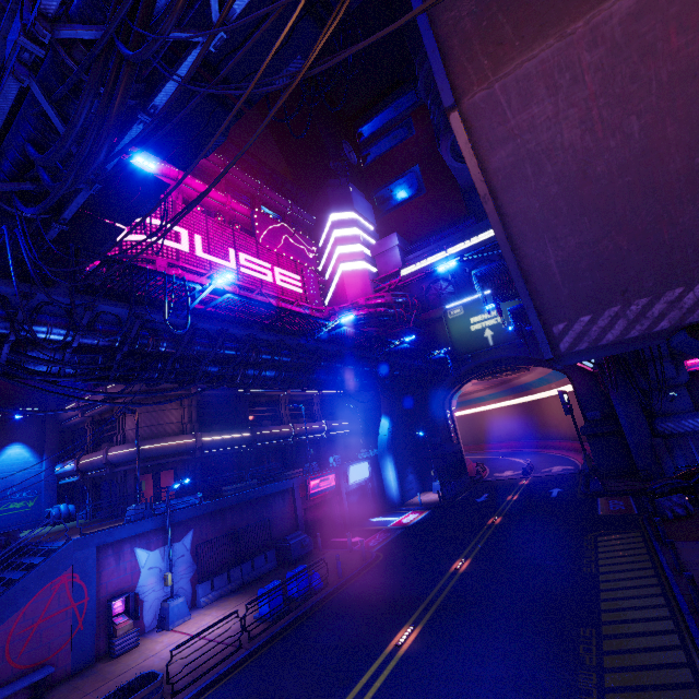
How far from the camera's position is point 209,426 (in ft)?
90.5

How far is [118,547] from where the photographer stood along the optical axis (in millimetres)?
15570

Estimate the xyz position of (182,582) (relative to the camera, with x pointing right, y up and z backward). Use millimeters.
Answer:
(-8236, -11530, -17281)

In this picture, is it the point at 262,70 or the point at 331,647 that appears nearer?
the point at 262,70

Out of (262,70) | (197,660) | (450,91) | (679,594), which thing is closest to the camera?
(262,70)

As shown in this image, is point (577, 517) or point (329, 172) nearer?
point (577, 517)

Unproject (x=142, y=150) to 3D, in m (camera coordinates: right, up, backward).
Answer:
(-3.28, 3.16, -5.55)

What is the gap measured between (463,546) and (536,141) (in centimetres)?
2031

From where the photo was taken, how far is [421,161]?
5225 centimetres

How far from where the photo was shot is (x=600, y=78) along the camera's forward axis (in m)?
4.48

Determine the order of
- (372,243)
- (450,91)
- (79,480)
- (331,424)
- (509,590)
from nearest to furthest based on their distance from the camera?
1. (450,91)
2. (509,590)
3. (79,480)
4. (331,424)
5. (372,243)

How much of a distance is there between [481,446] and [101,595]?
221 ft

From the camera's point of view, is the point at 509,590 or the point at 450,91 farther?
the point at 509,590

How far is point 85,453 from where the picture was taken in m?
27.5

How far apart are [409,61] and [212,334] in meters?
60.3

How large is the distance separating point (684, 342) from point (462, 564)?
14.7 m

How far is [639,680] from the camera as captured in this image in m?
8.38

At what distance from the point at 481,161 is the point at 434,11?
2.48 meters

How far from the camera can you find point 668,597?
11.4 meters

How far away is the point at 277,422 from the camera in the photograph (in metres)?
33.5

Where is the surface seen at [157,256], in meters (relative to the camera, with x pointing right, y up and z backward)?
(-14.41, 7.02, -26.27)

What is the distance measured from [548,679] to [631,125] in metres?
12.3

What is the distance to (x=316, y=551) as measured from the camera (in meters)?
23.0
